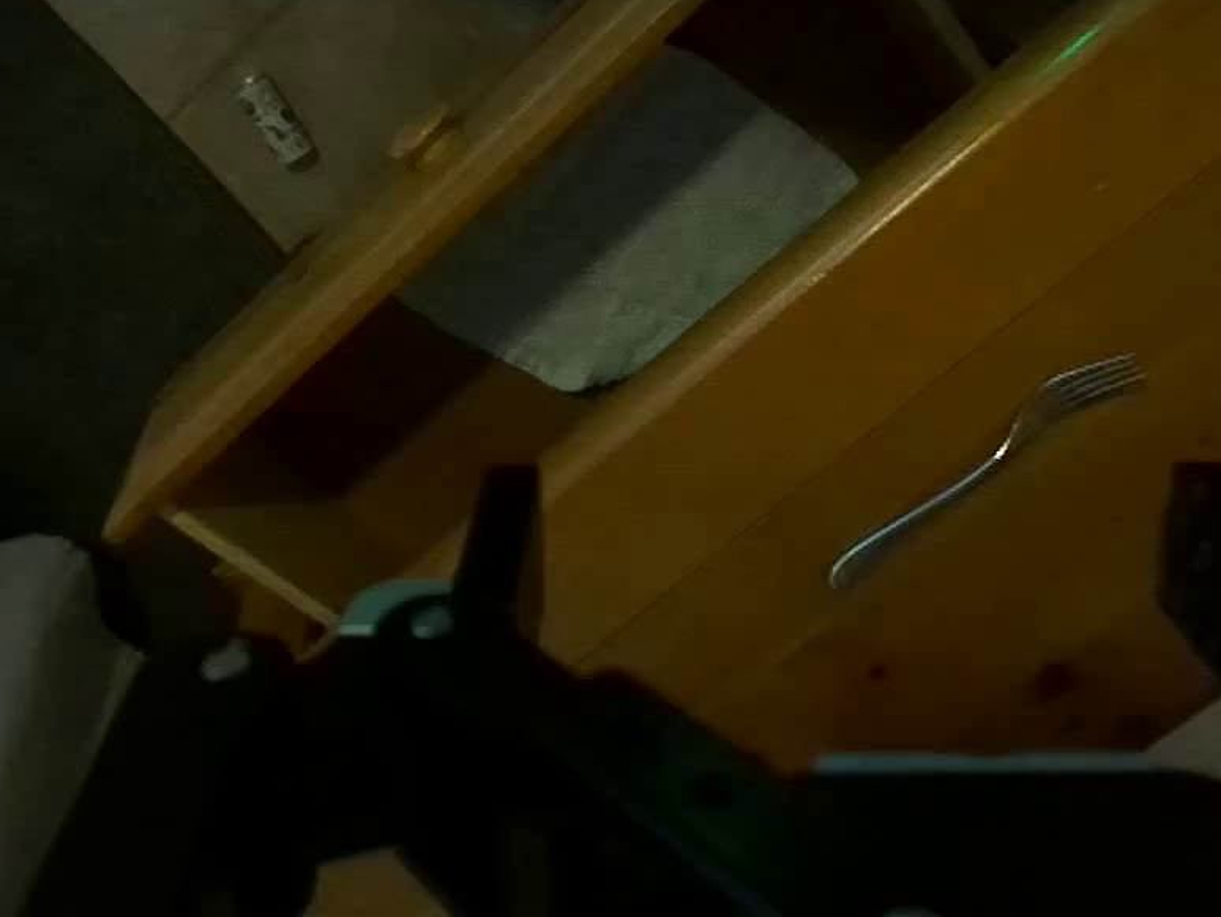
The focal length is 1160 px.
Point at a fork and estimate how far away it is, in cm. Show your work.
Location: (961, 477)
Opposite edges: (832, 565), (1133, 354)
Size in pixels = √((1133 - 832)² + (565 - 354)²) = 368 px
True size ≈ 17.3 cm
Distance = focal length · true size / size in pixels = 1160 · 17.3 / 368 = 54.5 cm
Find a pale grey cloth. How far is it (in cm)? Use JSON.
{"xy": [664, 209], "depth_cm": 73.5}
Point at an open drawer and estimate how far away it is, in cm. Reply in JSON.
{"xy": [496, 169], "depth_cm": 56.4}
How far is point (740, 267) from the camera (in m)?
0.759
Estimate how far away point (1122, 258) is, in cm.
51.3
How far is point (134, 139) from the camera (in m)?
1.280
